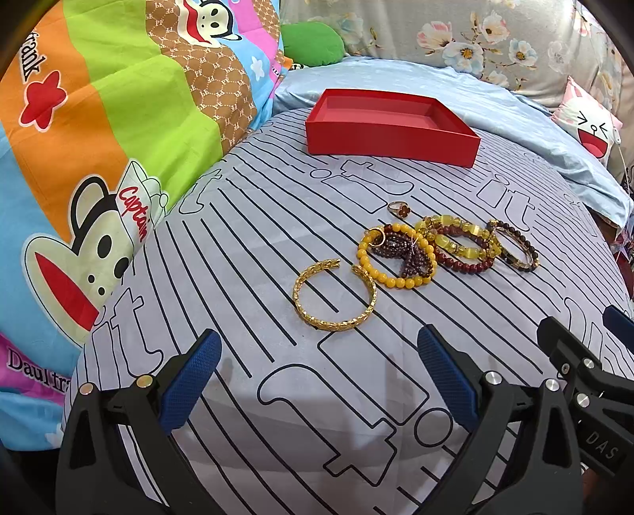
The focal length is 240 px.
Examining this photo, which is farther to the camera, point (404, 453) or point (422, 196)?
point (422, 196)

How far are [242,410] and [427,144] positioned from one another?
0.34 meters

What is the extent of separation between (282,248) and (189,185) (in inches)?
7.59

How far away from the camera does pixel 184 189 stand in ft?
0.95

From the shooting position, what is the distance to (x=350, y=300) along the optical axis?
6.79 inches

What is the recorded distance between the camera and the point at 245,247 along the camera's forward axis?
0.21 meters

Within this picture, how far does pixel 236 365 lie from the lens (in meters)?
0.14

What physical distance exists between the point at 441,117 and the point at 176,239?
1.606 feet

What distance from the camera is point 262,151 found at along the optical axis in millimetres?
335

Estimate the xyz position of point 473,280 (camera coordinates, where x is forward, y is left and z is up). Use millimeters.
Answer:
(173, -131, -19)

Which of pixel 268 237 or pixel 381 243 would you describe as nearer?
pixel 381 243

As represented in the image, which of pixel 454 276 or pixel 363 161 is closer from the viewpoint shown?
pixel 454 276

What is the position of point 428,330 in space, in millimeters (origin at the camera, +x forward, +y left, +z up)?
(105, -53, -35)

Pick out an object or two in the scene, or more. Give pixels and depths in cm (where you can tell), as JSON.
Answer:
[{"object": "gold cuff bangle", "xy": [335, 295]}, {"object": "green cushion", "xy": [311, 42]}, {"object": "colourful cartoon quilt", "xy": [99, 139]}, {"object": "yellow bead bracelet", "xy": [394, 258]}, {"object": "light blue blanket", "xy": [515, 119]}, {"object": "empty red box", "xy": [390, 125], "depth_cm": 26.3}]

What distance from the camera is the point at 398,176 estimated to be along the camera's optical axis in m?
0.27

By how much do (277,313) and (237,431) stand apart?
0.289 feet

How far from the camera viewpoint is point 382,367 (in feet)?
0.45

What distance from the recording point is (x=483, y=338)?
140 mm
